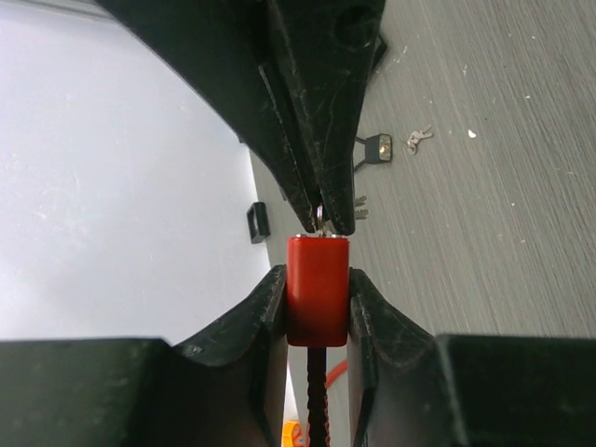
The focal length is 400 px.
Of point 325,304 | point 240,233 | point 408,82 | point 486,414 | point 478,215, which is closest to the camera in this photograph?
point 486,414

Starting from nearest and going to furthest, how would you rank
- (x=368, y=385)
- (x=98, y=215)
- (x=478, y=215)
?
(x=368, y=385) → (x=478, y=215) → (x=98, y=215)

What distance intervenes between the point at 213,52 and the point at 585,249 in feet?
1.12

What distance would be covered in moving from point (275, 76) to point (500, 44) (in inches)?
14.34

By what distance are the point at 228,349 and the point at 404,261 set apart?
1.418 feet

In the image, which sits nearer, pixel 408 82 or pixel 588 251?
pixel 588 251

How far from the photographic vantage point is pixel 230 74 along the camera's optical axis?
0.08m

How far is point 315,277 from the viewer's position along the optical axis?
0.11 metres

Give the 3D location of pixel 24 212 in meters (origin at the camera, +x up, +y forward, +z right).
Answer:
(0.018, 0.685, -0.448)

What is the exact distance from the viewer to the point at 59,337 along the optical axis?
65.5cm

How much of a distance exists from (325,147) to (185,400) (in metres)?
0.06

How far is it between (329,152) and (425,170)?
378 mm

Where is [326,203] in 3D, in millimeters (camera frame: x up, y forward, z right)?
(6, 114, 8)

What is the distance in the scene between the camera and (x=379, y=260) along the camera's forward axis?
0.52 meters

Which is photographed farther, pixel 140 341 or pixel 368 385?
pixel 368 385

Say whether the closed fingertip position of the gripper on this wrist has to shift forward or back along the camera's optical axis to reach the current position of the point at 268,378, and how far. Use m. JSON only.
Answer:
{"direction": "back", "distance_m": 0.058}

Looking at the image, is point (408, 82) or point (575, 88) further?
point (408, 82)

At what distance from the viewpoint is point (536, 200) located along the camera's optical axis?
13.25 inches

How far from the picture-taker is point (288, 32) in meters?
0.07

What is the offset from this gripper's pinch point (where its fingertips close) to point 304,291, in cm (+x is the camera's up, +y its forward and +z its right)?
(0.0, -3.9, -0.5)

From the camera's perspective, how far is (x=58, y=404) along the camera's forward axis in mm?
32

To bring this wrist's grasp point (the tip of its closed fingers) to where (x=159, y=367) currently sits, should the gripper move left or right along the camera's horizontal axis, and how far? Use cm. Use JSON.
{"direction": "left", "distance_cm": 2.0}

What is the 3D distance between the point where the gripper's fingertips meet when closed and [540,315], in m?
0.29

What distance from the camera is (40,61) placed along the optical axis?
76.9 centimetres

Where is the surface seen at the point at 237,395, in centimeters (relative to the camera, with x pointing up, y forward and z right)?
(-2.6, 6.2, -0.9)

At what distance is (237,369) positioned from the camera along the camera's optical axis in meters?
0.06

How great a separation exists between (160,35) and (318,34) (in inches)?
1.03
